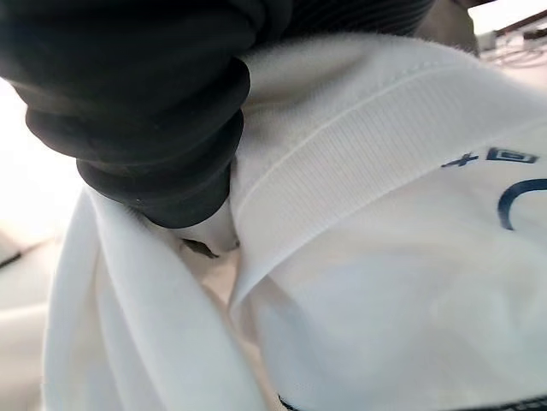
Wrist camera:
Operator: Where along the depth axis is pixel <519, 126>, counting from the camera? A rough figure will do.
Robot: Estimated at 8 centimeters.
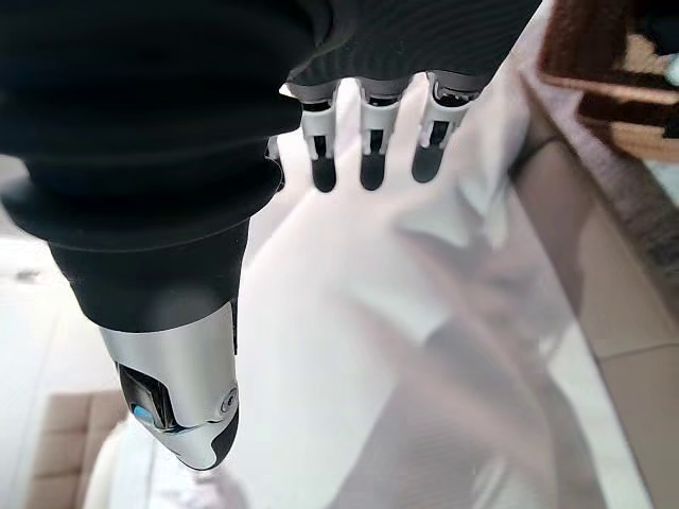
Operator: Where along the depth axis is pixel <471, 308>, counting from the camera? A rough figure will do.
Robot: Estimated at 34 centimeters.
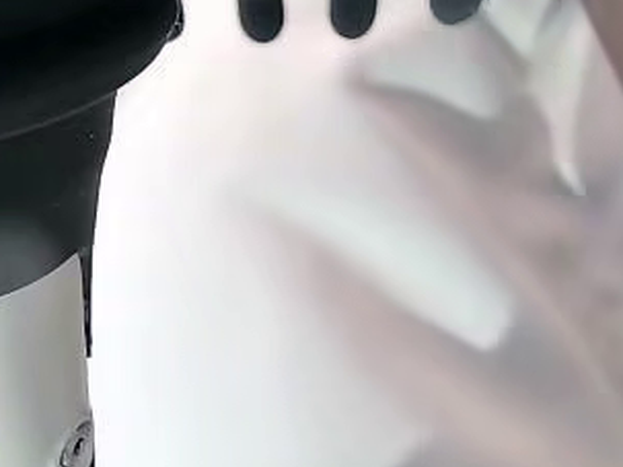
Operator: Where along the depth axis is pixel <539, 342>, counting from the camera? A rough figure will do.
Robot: Estimated at 32 centimeters.
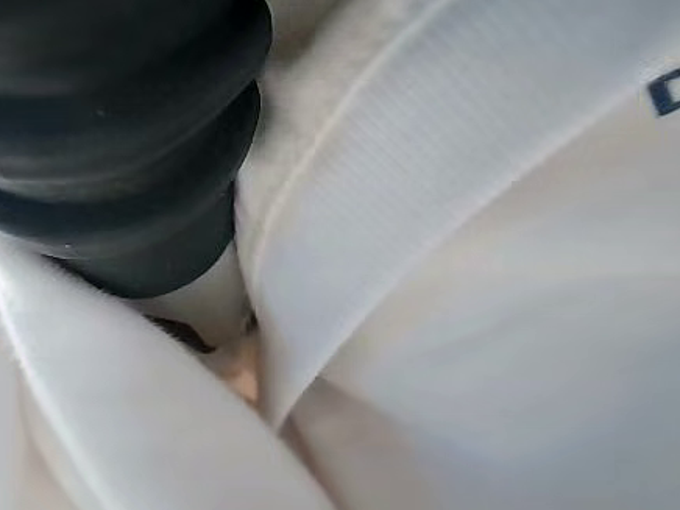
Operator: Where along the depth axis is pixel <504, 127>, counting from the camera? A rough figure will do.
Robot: Estimated at 8 centimeters.
